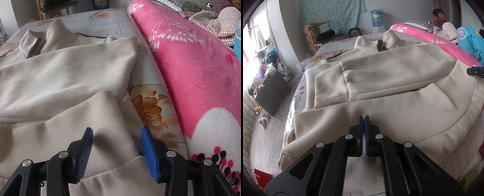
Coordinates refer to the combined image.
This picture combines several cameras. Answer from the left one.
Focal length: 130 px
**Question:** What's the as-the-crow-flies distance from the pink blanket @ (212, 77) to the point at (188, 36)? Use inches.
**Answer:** 6.8 in

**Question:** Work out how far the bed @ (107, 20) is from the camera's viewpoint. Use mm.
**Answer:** I'd say 414 mm.

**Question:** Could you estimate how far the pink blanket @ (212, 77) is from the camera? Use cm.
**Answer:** That's 19.5 cm.

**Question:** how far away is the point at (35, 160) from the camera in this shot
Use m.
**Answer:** 0.126 m from the camera.

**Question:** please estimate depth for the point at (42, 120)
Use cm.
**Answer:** 15.8 cm, roughly.

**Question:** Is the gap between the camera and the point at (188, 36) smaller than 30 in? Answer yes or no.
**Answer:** yes

